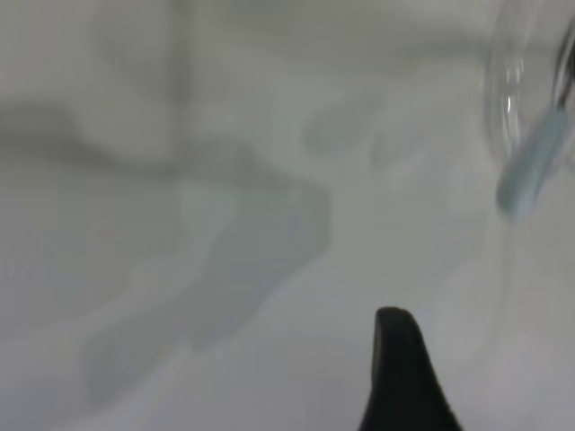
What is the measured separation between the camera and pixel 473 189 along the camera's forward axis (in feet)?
0.753

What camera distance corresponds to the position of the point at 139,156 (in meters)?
0.134

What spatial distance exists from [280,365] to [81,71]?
11.2 cm

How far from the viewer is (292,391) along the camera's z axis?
0.193m

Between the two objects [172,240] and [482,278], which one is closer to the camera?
[172,240]

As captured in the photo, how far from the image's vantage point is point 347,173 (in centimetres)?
18.1

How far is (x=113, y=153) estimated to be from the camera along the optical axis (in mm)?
130

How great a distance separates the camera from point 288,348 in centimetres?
18.6

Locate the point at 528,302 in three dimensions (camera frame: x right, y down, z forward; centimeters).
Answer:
(12.4, 4.2, 29.3)

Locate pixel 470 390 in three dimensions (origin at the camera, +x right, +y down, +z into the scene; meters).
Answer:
(0.089, 0.085, 0.279)

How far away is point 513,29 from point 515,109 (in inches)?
1.30

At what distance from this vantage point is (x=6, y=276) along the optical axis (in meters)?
0.123

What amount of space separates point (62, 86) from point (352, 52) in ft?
0.281

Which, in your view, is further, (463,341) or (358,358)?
(463,341)

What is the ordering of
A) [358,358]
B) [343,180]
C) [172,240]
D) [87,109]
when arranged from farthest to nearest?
[358,358], [343,180], [172,240], [87,109]

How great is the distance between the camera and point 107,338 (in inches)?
5.60

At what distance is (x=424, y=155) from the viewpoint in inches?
7.99

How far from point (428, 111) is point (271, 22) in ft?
0.244

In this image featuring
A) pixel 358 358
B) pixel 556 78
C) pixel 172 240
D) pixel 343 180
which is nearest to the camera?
pixel 172 240

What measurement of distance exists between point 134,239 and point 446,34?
0.126 m

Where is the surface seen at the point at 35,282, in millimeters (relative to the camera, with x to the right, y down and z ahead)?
(-59, 14, 127)

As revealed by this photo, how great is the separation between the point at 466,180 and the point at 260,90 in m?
0.110

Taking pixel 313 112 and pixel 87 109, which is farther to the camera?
pixel 313 112
